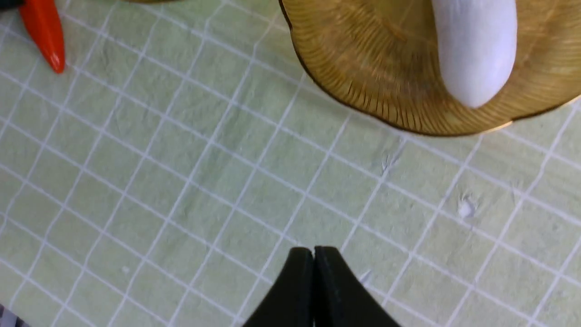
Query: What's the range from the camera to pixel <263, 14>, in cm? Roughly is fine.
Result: 35
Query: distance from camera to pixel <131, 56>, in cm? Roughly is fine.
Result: 37
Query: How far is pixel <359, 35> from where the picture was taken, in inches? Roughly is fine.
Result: 13
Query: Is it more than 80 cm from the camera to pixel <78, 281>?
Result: no
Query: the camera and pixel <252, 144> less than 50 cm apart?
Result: yes
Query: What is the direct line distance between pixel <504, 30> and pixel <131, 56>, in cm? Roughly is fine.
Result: 30
